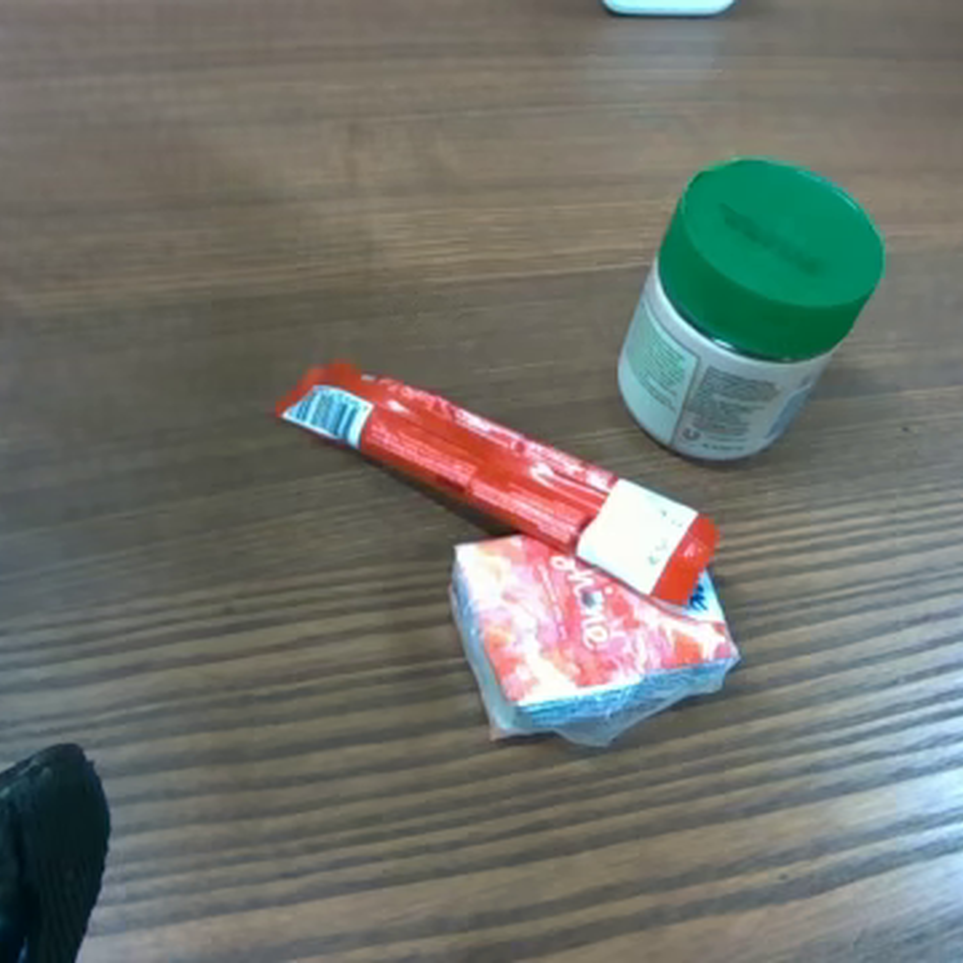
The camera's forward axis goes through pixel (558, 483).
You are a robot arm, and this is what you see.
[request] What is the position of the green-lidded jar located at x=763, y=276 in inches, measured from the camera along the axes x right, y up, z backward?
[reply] 2.4, 2.4, -9.9
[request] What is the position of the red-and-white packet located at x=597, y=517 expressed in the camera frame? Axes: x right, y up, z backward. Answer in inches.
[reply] 0.5, -0.4, -9.9
